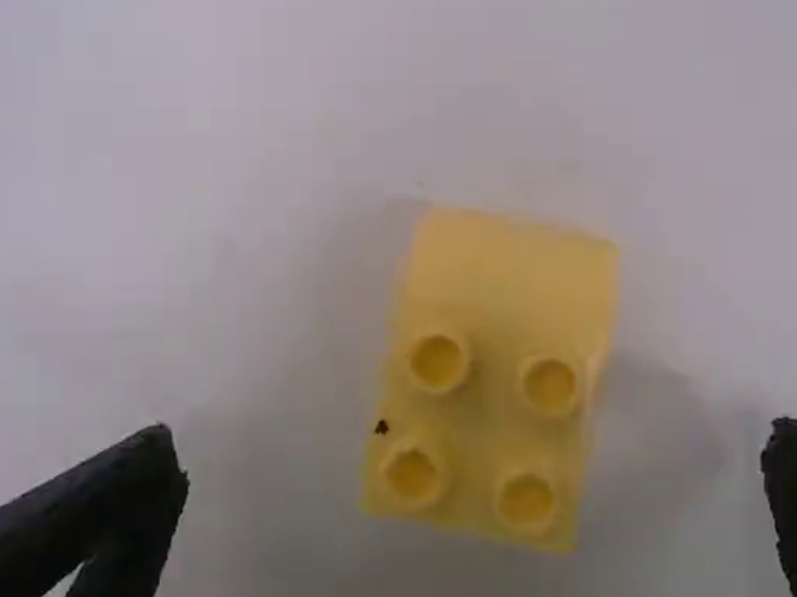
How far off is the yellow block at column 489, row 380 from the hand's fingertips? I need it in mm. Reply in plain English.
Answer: Right now, the yellow block at column 489, row 380 is 14 mm from the gripper tips.
